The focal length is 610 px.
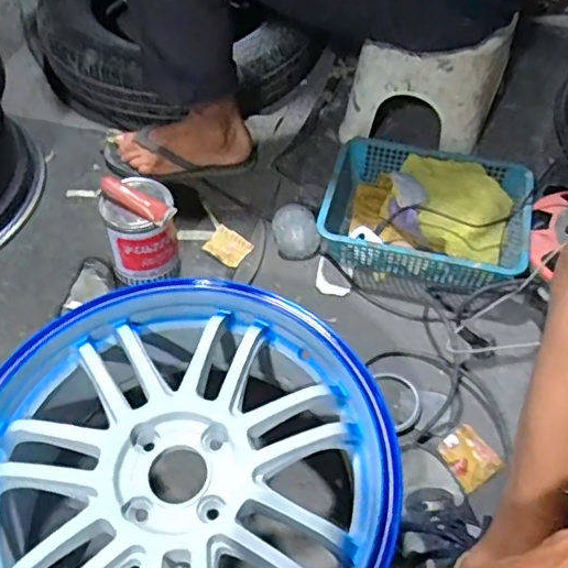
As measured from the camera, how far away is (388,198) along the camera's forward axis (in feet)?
3.18

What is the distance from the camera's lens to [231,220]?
3.301 feet

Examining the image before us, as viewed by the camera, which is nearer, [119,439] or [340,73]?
[119,439]

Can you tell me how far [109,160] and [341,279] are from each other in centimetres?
45.5

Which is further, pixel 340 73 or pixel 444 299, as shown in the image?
pixel 340 73

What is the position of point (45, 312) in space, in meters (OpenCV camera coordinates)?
(-0.356, 0.042, 0.918)

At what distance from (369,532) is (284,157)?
687 millimetres

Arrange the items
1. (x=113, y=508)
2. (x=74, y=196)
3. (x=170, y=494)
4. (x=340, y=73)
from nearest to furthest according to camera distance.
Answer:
1. (x=113, y=508)
2. (x=170, y=494)
3. (x=74, y=196)
4. (x=340, y=73)

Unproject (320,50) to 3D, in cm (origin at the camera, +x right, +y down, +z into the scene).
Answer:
(6.9, -43.9, 115.0)

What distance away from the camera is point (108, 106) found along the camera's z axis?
1.08m

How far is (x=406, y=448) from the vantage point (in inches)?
29.55

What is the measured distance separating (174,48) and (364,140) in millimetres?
335

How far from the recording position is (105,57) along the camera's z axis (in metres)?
1.02

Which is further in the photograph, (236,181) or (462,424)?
(236,181)

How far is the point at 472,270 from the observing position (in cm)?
87.5

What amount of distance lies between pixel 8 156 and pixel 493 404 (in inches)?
31.54

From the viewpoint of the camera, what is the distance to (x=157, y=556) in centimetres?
56.0

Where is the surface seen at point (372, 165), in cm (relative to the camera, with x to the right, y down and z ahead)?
(14.4, -19.3, 100.0)

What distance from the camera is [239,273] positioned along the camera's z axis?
3.135 ft

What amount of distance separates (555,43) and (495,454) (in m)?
0.82

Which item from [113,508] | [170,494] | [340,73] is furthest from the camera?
[340,73]

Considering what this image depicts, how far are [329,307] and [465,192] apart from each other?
0.27 meters

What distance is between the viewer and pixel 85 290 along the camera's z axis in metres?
0.95
